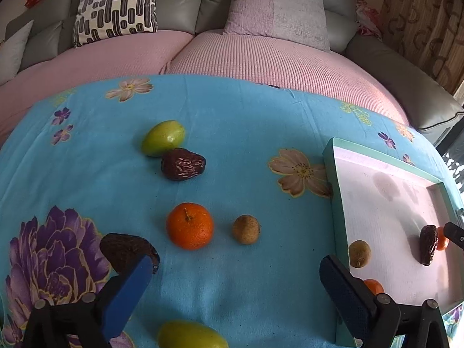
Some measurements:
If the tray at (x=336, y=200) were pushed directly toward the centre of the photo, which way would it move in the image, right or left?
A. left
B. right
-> A
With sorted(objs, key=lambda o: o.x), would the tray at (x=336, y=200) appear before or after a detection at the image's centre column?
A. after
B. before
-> A
